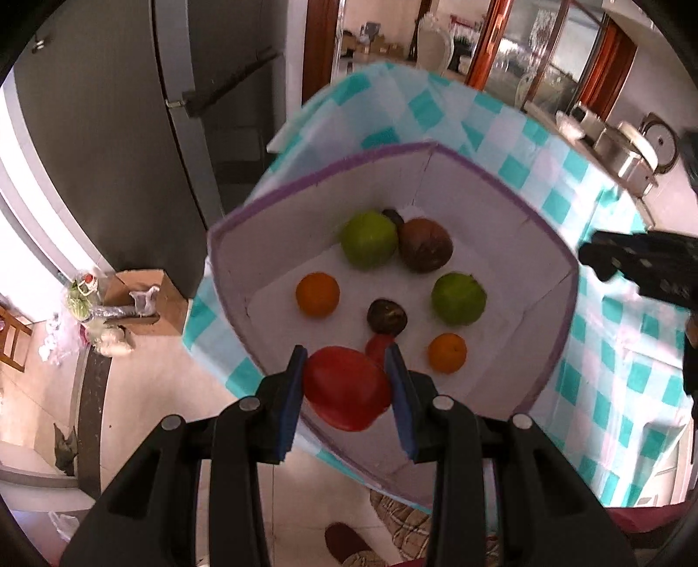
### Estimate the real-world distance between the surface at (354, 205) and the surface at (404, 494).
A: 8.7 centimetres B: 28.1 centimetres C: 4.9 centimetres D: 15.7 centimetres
B

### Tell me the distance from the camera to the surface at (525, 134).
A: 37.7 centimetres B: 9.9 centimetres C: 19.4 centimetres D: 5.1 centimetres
A

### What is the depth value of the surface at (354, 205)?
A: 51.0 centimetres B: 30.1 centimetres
B

